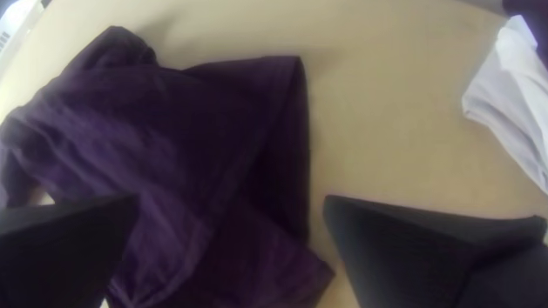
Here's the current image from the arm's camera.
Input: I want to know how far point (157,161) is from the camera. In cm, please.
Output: roughly 26.6 centimeters
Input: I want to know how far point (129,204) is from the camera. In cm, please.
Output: roughly 9.3 centimeters
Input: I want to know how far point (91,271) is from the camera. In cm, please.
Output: roughly 6.9 centimeters
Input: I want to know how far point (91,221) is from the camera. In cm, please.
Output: roughly 6.9 centimeters
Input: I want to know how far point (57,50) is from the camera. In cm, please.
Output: roughly 45.3 centimeters
